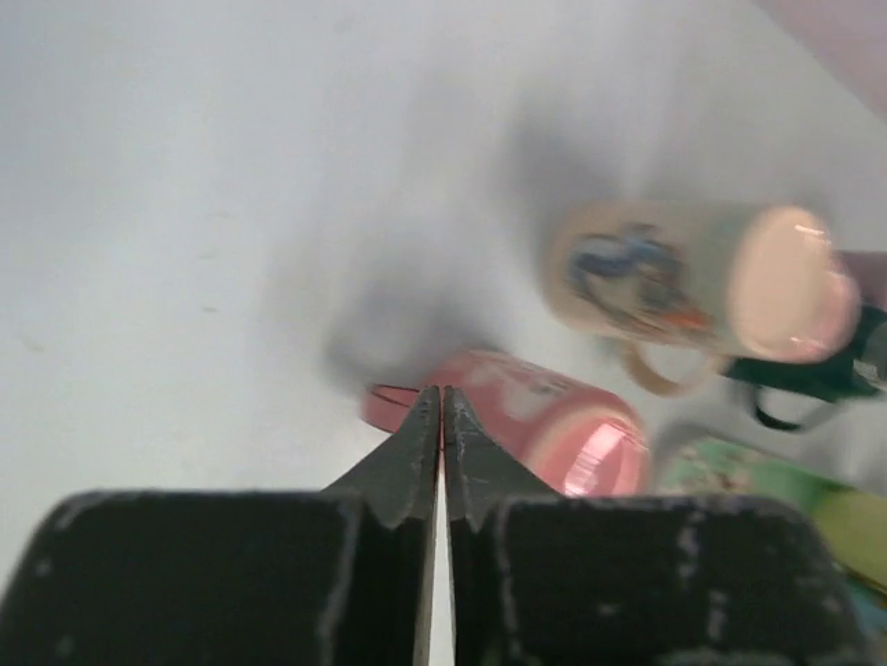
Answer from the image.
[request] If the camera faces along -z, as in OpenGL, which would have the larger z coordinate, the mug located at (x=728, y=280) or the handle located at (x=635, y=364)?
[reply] the mug
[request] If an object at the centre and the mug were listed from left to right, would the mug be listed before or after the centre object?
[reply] after
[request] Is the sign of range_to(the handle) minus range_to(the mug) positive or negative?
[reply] positive
